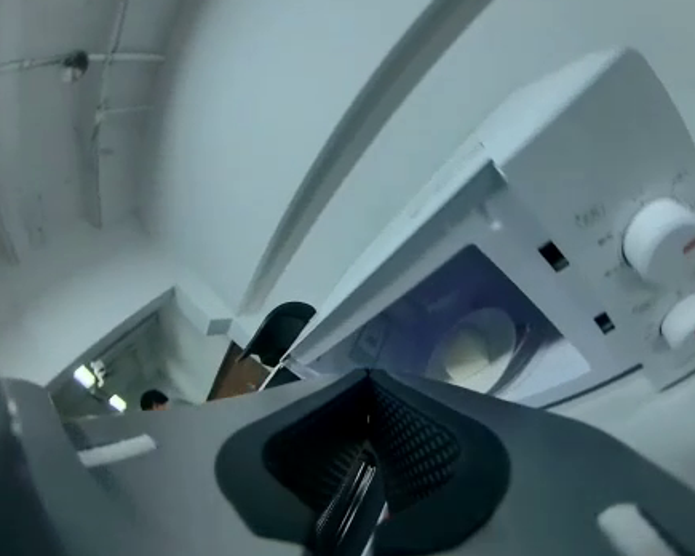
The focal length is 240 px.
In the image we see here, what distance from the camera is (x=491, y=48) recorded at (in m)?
0.663

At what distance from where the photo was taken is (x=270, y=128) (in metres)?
1.152

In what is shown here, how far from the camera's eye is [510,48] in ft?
2.051

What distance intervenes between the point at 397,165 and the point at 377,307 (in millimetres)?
1147

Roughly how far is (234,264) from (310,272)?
651 mm

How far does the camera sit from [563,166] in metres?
0.066

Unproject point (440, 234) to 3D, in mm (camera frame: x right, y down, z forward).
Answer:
(56, -26, 138)

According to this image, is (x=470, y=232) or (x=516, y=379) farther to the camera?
(x=516, y=379)

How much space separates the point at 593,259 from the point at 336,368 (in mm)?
336

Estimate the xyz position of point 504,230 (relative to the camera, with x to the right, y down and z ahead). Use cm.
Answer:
(9.0, -2.6, 12.0)

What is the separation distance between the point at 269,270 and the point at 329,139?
1199 mm

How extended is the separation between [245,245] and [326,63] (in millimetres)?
1293

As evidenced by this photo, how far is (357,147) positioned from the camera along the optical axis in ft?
3.870

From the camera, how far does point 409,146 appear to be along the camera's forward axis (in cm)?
106.7

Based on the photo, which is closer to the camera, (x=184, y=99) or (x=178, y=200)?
(x=184, y=99)

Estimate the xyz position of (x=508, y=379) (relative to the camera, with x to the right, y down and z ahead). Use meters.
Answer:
(0.178, 0.120, 0.229)

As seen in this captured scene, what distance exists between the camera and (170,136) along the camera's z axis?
1.489 meters

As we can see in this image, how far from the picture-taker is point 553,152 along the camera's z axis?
6.5 cm

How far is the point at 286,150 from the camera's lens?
1.187m

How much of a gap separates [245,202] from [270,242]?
12.37 inches

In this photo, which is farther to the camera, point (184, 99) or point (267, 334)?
point (184, 99)

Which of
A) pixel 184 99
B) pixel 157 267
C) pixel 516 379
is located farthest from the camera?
pixel 157 267

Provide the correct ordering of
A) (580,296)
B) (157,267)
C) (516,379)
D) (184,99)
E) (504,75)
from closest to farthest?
1. (580,296)
2. (516,379)
3. (504,75)
4. (184,99)
5. (157,267)
